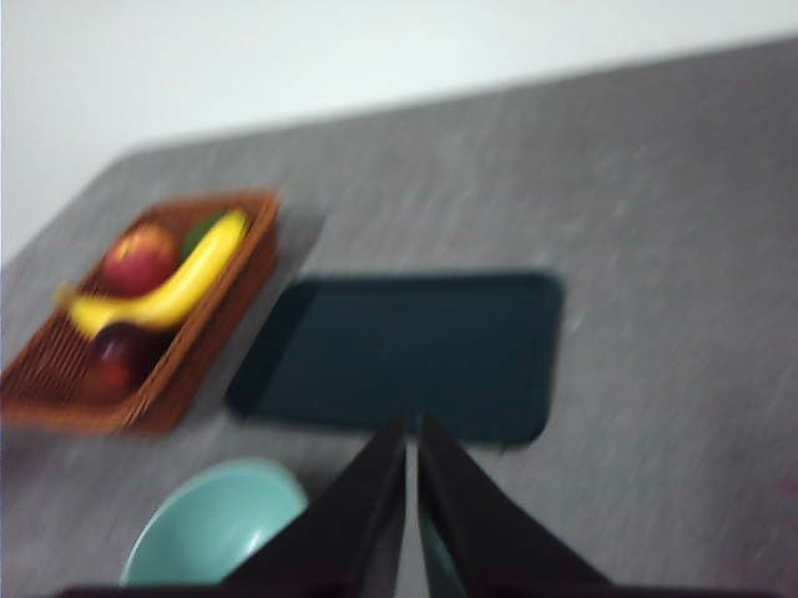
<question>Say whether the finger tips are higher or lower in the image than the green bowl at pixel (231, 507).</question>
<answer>Higher.</answer>
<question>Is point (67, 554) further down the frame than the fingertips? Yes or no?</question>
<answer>Yes.</answer>
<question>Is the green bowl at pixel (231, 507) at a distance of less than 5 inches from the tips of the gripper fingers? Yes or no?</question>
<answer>No.</answer>
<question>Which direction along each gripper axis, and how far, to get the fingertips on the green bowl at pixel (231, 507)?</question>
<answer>Left by 4.6 inches, down by 7.5 inches, forward by 7.5 inches.</answer>
